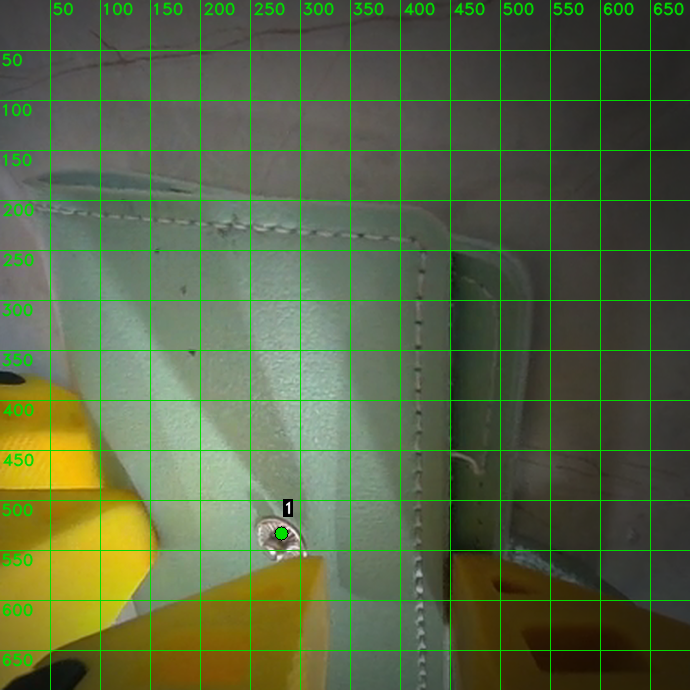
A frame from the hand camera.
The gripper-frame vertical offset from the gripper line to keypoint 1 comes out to 0.3 cm up.
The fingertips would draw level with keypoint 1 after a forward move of 0.9 cm.
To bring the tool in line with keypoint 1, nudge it left.
